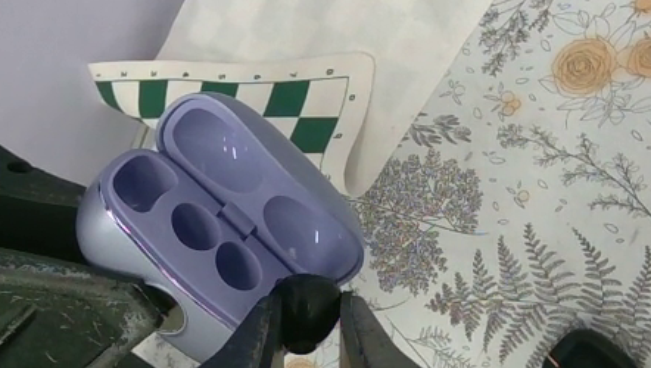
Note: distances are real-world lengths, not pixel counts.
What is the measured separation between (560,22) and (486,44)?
5.1cm

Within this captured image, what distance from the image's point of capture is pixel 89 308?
0.15 meters

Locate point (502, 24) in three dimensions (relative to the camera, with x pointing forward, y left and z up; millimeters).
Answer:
(465, -126, 113)

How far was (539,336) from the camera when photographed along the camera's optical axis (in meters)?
0.40

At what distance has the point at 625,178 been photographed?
394 millimetres

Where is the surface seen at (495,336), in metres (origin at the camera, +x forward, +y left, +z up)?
(0.412, -0.111, -0.100)

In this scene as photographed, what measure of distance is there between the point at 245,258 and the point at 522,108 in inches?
12.97

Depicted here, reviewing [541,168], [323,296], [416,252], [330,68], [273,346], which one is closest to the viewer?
[273,346]

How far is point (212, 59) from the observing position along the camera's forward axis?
2.024 ft

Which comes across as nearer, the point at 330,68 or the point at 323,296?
the point at 323,296

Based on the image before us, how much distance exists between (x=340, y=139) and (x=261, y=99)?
101mm

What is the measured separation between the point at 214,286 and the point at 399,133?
356mm

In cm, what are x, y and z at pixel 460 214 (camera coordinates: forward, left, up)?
(44.6, -9.4, -2.2)

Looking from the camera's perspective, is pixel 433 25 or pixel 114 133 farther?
pixel 114 133

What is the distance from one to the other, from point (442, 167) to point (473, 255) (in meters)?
0.07

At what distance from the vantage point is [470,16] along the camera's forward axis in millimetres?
479

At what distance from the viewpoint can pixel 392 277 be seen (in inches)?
18.17

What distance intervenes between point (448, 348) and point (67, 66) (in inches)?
18.51

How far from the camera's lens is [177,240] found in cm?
14.7

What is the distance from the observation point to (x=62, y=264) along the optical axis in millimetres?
155

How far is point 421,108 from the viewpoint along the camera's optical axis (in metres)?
0.48

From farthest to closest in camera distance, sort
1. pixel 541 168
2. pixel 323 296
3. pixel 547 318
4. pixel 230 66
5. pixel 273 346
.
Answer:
pixel 230 66 → pixel 541 168 → pixel 547 318 → pixel 323 296 → pixel 273 346

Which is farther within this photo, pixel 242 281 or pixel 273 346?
pixel 242 281
